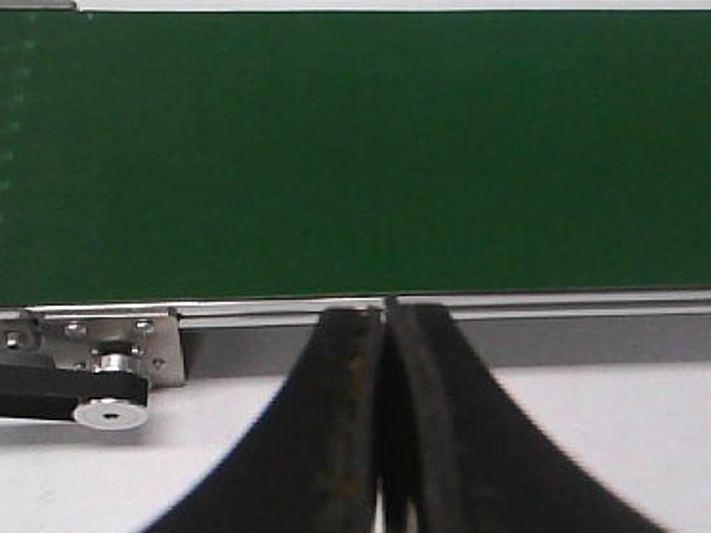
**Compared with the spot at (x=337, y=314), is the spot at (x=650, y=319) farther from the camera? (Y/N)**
Y.

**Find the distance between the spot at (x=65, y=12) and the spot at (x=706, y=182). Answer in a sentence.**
My estimate is 289 mm.

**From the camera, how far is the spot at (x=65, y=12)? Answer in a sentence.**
That's 416 mm.

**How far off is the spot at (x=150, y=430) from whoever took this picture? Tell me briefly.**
398 mm, roughly.

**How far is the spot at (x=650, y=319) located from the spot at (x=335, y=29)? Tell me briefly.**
Somewhere around 197 mm.

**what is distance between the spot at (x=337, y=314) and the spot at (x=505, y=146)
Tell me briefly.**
approx 284 mm

